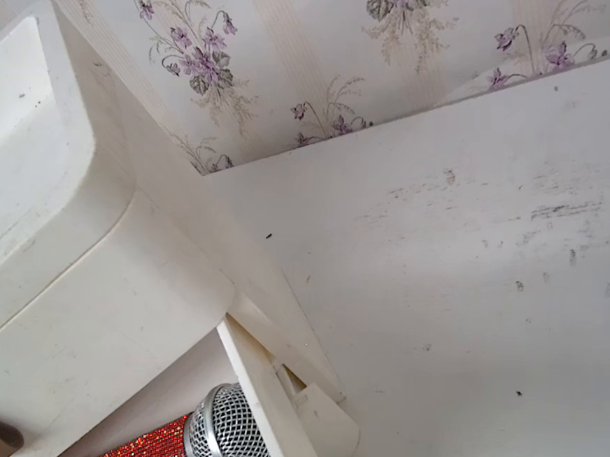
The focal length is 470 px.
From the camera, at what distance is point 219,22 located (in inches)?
21.89

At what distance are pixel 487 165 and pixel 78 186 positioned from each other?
359 mm

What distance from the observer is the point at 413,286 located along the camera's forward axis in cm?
39.4

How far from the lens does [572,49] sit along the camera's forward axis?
0.493 metres

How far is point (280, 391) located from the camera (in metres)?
0.259

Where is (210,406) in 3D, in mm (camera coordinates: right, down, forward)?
(-50, 89, 239)

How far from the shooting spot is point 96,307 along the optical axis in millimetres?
211

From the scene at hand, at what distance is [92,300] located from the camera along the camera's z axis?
209 millimetres

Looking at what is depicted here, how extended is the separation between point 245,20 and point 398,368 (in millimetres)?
390

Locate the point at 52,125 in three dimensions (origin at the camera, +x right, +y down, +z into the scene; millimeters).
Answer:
(-156, -58, 295)

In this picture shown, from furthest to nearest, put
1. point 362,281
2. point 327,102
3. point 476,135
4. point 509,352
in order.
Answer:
point 327,102 → point 476,135 → point 362,281 → point 509,352

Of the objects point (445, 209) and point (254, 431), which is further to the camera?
point (445, 209)

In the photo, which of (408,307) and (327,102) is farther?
(327,102)

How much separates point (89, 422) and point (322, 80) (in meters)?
0.443

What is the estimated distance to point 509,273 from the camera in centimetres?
36.2

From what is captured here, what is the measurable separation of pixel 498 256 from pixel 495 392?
10.6 centimetres

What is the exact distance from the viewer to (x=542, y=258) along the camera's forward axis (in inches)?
14.13

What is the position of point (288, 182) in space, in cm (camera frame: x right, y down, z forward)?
(-2.0, -4.7, 57.0)

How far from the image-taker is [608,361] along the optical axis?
0.293 meters

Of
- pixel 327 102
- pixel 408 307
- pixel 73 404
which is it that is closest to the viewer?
pixel 73 404

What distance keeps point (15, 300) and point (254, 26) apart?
430 mm

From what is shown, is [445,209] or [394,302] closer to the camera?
[394,302]

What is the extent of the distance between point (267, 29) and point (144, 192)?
15.14 inches
